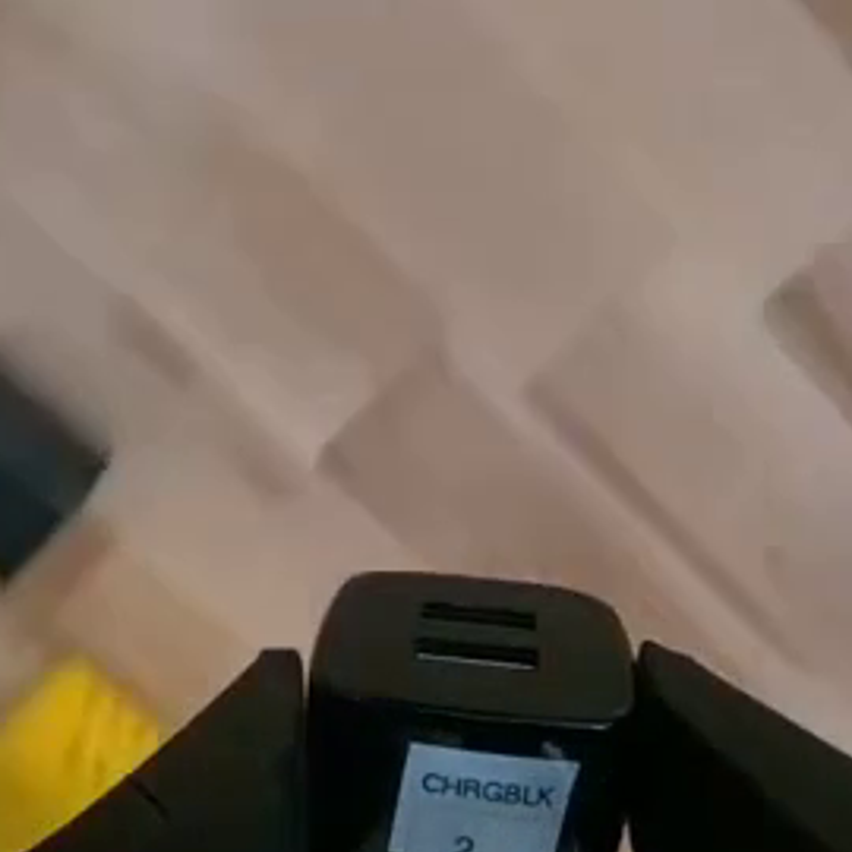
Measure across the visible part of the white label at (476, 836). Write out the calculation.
Actual span: about 1.4 cm
Opposite edges: (392, 824), (554, 847)
Span in the image = sqrt((554 - 392)^2 + (847 - 824)^2) = 164 px
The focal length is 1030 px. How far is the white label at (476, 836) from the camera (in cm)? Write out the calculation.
Distance from the camera = focal length * actual span / span in the image = 1030 * 1.4 / 164 = 8.8 cm
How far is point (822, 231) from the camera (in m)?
0.21
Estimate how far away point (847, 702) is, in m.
0.26
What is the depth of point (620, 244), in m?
0.22
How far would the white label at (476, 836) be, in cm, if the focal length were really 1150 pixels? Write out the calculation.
Distance from the camera = focal length * actual span / span in the image = 1150 * 1.4 / 164 = 9.8 cm
